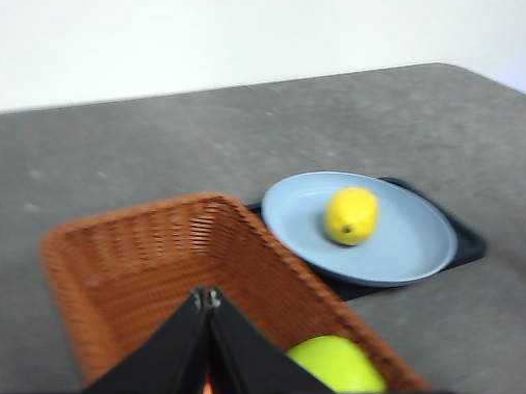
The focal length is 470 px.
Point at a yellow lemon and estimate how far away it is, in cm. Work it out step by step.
Position in the image: (352, 216)
Edges: (351, 187), (351, 245)
Size in pixels = 245 - 187 = 58 px
Actual size: about 6.4 cm
Depth = focal length * actual size / size in pixels = 470 * 6.4 / 58 = 51.9 cm
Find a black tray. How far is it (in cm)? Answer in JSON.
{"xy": [464, 243], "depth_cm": 54.0}
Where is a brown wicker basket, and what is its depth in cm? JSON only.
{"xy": [137, 258], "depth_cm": 45.9}
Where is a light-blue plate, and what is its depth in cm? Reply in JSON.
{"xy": [408, 247], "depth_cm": 51.8}
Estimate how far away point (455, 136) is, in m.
0.790
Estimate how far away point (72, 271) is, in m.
0.409
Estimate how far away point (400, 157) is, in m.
0.716
